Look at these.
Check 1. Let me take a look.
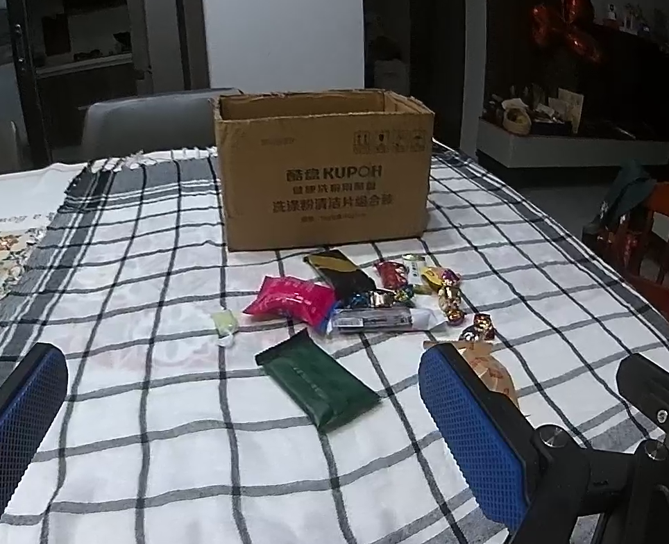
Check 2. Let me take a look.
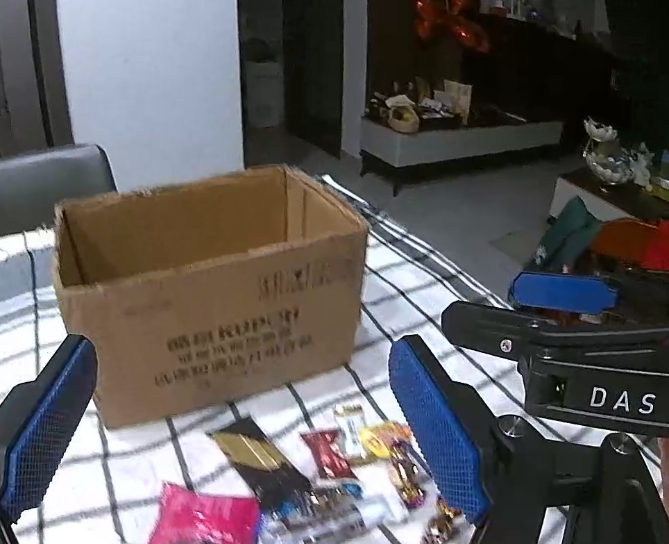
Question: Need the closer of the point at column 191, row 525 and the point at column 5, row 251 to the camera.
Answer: point at column 191, row 525

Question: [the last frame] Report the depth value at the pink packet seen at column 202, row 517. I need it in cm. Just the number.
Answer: 24.1

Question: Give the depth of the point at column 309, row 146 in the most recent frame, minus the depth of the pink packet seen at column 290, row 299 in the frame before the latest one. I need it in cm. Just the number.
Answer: 286.4

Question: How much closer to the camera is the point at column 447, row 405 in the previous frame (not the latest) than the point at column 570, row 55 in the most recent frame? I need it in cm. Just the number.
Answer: 299.2

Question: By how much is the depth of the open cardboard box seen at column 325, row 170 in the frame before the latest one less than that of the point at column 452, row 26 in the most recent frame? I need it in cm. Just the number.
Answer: 188.9

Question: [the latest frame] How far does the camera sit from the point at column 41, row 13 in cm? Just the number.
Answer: 88.0

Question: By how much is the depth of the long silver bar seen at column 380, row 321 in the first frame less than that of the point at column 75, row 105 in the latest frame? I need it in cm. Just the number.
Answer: 73.0

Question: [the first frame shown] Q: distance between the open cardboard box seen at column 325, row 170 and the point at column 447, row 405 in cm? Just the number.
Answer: 36.3

